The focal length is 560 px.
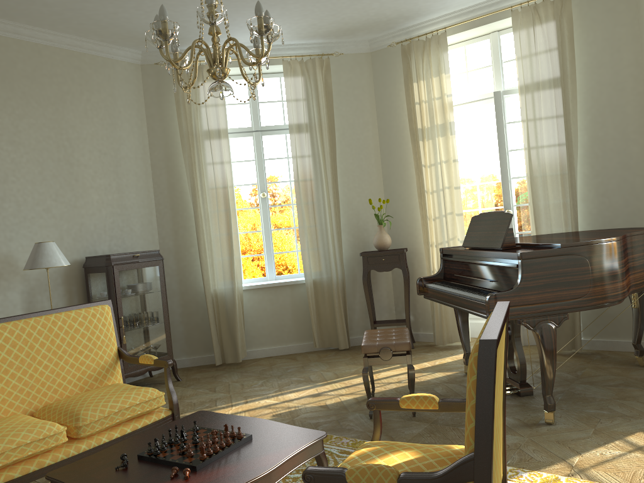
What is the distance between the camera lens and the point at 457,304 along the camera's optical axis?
166 inches

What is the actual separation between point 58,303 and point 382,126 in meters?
4.04

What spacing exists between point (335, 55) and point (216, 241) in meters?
2.62

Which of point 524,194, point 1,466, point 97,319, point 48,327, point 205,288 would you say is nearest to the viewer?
point 1,466

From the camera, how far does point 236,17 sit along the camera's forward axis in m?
5.54

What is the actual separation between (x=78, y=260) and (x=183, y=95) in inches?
83.3

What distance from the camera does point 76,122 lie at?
567 cm

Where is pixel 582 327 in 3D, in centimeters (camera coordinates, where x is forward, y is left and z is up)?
(577, -269, -89)

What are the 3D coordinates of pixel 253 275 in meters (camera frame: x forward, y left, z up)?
(6.85, 0.84, -0.41)

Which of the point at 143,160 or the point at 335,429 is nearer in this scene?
the point at 335,429

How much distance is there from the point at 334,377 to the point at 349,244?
6.04 ft

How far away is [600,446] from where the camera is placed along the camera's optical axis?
3.27 metres

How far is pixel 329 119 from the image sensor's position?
6.50 meters

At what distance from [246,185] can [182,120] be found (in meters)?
1.10

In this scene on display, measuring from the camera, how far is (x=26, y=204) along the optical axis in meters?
5.22

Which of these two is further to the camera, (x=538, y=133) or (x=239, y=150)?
(x=239, y=150)

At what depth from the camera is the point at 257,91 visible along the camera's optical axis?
6819 mm

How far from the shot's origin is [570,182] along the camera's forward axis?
17.3 ft

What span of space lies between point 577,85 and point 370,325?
3.26 metres

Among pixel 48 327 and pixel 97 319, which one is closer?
pixel 48 327

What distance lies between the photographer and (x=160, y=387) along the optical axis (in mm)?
5634

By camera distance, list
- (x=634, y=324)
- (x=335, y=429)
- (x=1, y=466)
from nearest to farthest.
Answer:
(x=1, y=466) → (x=335, y=429) → (x=634, y=324)

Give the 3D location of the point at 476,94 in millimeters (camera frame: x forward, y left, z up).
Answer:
(6294, -1742, 1657)
